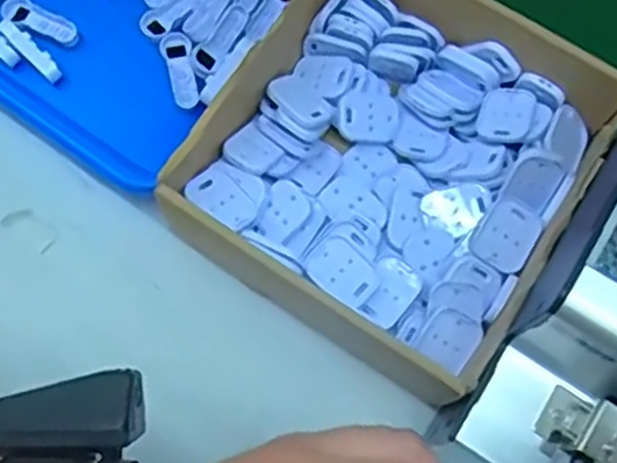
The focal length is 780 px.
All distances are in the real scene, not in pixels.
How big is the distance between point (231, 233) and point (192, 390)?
94mm

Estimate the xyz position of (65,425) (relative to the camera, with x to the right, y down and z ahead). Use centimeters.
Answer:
(-9.3, 7.4, 30.1)

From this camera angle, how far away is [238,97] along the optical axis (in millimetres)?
433

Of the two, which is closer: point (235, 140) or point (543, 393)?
point (543, 393)

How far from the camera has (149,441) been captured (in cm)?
43.8

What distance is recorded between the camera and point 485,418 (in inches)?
14.38

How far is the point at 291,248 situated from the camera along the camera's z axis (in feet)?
1.442

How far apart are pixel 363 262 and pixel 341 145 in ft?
0.275

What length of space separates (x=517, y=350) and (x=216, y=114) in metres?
0.195

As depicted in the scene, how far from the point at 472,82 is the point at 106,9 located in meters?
0.239

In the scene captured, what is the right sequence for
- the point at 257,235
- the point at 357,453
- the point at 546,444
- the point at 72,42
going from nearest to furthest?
the point at 357,453, the point at 546,444, the point at 257,235, the point at 72,42

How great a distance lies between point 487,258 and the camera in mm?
428

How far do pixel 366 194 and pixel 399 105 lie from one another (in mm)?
64

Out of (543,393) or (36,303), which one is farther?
(36,303)

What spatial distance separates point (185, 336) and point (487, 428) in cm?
17.5

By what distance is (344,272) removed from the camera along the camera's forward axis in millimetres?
433

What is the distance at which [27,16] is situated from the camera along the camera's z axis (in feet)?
1.607

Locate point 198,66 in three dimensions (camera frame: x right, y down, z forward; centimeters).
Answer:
(-6.9, -10.3, 48.3)

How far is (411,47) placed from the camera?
0.467m

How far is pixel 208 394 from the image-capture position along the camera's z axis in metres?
0.444

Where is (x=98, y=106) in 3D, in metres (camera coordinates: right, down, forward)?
(-0.140, -0.083, 0.514)

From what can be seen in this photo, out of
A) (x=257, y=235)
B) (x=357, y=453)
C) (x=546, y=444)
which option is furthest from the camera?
(x=257, y=235)

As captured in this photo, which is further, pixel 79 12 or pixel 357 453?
pixel 79 12
